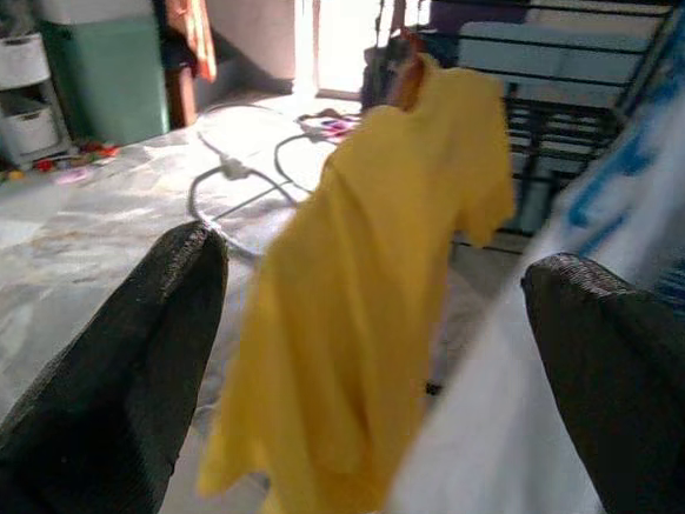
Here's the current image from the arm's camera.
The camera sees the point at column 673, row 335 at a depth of 66 mm.
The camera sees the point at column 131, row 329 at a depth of 62 mm.
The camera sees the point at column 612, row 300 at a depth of 75 mm.
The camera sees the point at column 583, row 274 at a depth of 86 mm.
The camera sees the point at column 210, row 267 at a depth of 86 mm.
